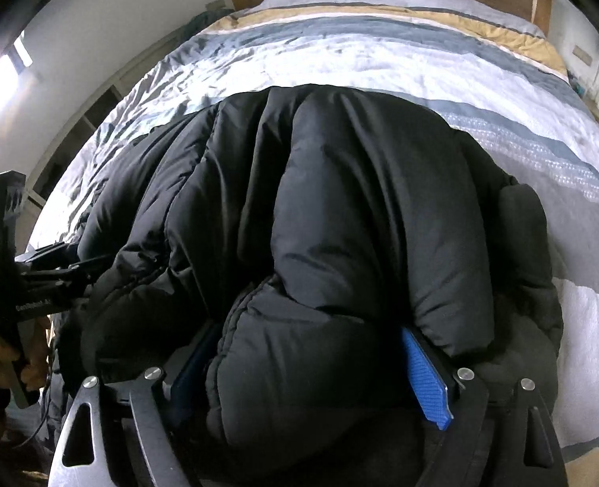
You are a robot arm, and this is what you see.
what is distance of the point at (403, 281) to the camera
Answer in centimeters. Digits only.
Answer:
9.3
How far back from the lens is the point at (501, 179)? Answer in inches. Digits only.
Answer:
5.3
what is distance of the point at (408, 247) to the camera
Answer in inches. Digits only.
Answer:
3.6
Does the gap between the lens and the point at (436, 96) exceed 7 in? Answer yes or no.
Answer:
yes
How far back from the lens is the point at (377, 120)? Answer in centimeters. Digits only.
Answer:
9.9
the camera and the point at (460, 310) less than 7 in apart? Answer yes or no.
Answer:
yes
